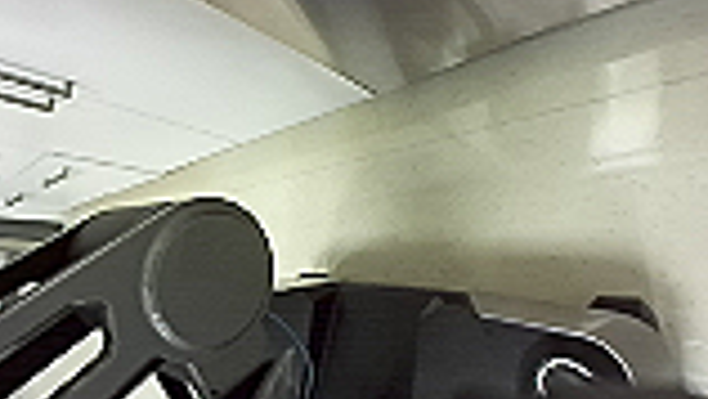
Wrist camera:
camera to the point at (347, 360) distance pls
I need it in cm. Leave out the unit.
61.7
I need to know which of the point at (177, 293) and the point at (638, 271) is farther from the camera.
point at (638, 271)
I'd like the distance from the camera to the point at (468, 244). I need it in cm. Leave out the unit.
77.7
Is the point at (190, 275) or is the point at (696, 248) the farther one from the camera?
point at (696, 248)
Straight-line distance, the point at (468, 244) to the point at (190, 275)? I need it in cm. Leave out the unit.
59.8
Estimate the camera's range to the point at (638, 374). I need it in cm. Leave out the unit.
37.4
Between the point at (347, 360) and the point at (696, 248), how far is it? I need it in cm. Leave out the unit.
52.7
